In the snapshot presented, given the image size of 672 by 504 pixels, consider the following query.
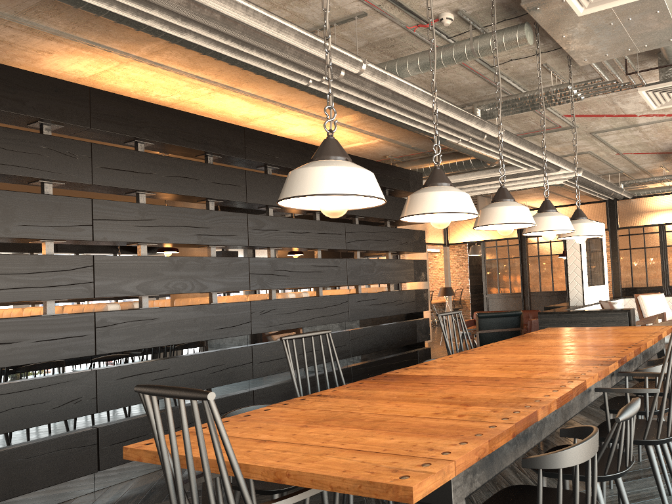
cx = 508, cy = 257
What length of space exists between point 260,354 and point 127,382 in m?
1.11

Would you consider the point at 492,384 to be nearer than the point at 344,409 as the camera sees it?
No

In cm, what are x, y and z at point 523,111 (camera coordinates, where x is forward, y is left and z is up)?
(530, -13, 142)

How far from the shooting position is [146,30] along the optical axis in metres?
3.10

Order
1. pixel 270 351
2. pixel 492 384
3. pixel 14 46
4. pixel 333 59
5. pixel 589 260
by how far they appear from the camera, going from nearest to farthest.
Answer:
pixel 492 384
pixel 333 59
pixel 14 46
pixel 270 351
pixel 589 260

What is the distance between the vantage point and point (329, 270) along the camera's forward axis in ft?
18.5

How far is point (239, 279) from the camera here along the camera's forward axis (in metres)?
4.69

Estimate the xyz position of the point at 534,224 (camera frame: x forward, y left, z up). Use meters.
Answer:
(3.01, -0.14, 0.18)

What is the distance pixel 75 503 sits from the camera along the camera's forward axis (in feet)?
11.4

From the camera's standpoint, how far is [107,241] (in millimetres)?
3780

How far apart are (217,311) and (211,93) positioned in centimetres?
201

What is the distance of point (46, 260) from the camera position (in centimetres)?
346

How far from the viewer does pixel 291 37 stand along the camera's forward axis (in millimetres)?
3120

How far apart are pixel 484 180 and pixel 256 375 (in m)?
4.26

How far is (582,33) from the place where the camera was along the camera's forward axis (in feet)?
11.9

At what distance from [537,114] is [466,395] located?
449 centimetres

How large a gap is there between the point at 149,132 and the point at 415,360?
389cm

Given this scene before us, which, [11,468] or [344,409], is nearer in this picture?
[344,409]

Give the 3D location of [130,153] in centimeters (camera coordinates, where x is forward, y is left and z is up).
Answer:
(396, 274, 76)

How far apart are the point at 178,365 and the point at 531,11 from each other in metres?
3.62

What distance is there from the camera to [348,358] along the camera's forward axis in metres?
5.89

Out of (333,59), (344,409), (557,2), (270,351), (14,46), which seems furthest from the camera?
(270,351)

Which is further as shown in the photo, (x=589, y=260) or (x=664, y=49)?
(x=589, y=260)
